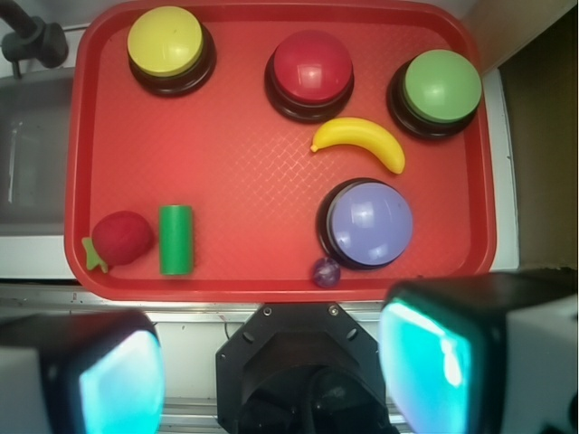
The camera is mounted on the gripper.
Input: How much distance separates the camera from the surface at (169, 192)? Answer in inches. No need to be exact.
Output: 11
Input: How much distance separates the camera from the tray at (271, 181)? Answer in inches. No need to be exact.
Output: 11
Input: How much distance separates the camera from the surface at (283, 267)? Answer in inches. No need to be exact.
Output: 11
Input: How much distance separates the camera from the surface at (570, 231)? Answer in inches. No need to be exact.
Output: 9
